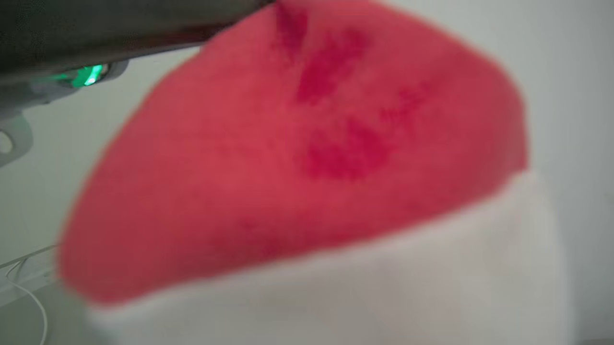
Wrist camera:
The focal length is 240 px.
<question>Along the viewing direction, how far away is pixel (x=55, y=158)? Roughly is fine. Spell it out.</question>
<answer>forty-nine centimetres</answer>
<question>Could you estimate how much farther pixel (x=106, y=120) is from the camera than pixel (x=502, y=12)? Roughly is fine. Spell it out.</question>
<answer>fifteen centimetres</answer>
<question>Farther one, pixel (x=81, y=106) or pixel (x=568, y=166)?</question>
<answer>pixel (x=81, y=106)</answer>
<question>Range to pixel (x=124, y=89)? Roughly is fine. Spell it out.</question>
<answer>fifty-five centimetres</answer>
